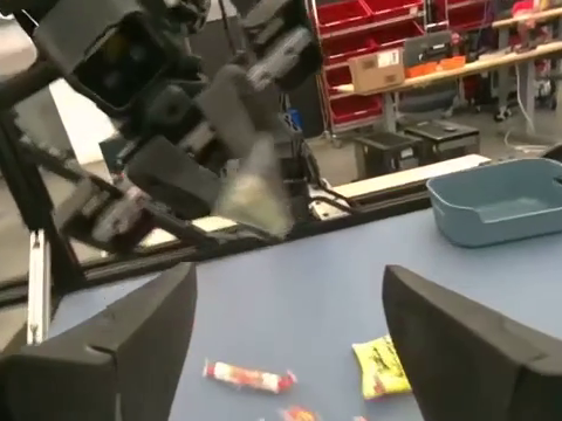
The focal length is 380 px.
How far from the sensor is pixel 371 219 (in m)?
0.57

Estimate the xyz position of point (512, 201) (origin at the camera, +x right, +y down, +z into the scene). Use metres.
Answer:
(0.304, -0.011, 0.519)

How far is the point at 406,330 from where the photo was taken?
9.4cm

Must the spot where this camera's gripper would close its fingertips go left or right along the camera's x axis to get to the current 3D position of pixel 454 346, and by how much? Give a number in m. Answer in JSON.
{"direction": "right", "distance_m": 0.030}

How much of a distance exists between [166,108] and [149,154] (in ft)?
0.10

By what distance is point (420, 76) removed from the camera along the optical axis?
2799 millimetres

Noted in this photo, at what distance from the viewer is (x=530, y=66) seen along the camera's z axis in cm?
318.7

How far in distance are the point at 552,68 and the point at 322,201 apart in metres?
4.11

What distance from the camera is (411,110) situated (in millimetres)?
3545

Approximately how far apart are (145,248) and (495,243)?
489 mm

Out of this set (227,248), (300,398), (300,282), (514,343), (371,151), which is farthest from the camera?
(371,151)

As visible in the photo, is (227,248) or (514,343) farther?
(227,248)

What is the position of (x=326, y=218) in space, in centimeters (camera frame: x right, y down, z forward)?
(6.6, 1.2, 57.4)

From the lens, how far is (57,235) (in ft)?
1.71

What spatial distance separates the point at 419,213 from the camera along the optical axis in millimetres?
560

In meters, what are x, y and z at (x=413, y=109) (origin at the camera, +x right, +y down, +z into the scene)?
(1.202, -0.923, 3.538)

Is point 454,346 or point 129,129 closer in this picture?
point 454,346

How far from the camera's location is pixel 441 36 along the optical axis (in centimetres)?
316.0

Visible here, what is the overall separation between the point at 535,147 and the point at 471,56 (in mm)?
855

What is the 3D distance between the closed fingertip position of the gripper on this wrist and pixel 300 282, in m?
0.35

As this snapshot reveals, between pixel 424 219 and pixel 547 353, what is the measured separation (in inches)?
19.87

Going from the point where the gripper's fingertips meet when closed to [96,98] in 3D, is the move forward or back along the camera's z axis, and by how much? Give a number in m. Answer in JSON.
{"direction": "forward", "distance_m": 0.074}

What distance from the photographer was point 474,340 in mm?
71

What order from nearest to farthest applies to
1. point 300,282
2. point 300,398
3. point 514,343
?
point 514,343 → point 300,398 → point 300,282

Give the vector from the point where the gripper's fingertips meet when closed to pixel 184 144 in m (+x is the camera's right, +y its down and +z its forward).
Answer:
(-0.059, -0.057, 0.105)

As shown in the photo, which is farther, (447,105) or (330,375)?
(447,105)

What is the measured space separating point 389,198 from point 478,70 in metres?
2.73
